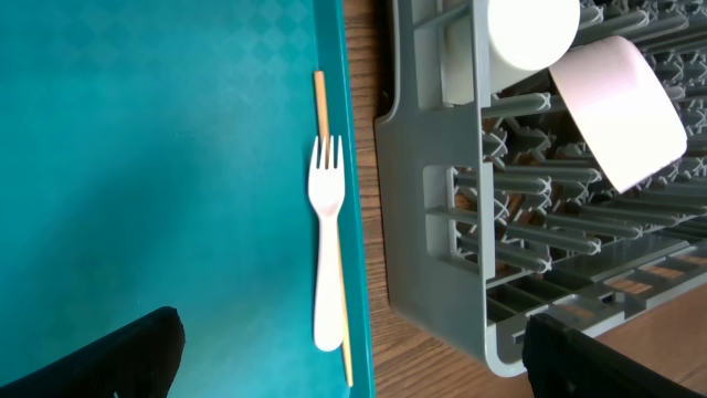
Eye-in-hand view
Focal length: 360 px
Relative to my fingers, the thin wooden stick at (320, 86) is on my left.
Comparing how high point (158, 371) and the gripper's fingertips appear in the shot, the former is lower.
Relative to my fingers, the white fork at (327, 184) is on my left.
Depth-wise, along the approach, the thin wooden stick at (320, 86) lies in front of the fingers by 7.3 in.
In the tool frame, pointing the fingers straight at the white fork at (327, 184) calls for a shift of 0.7 in left and 1.1 in down.
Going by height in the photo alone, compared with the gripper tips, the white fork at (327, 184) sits higher.
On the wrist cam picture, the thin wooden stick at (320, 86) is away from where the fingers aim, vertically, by 1.3 in up.
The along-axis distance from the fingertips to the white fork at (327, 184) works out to 6.2 in.
